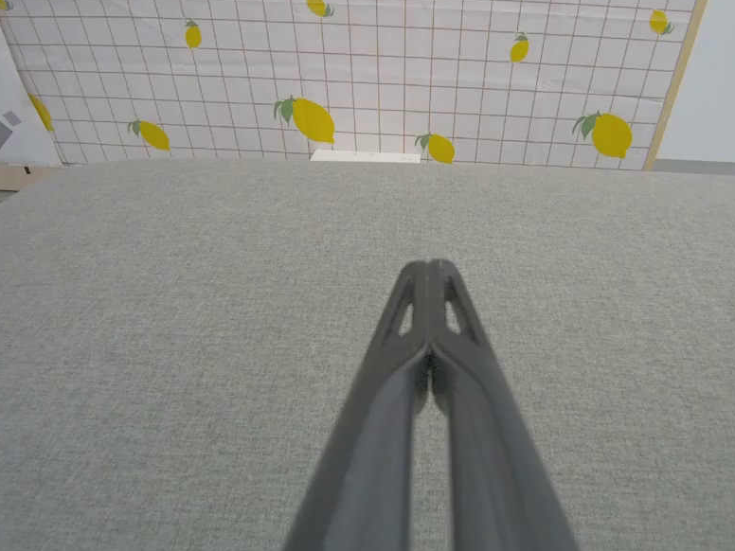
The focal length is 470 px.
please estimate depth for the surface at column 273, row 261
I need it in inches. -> The surface at column 273, row 261 sits about 12.1 inches away.
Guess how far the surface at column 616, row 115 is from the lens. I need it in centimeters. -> It's 83.8 centimeters away.
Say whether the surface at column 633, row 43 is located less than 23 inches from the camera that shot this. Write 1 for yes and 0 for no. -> 0
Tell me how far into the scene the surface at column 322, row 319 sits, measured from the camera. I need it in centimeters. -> Its depth is about 26.2 centimeters.
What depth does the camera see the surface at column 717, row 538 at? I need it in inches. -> I'd estimate 6.5 inches.
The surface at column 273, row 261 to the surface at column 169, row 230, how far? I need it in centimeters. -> roughly 9.6 centimeters
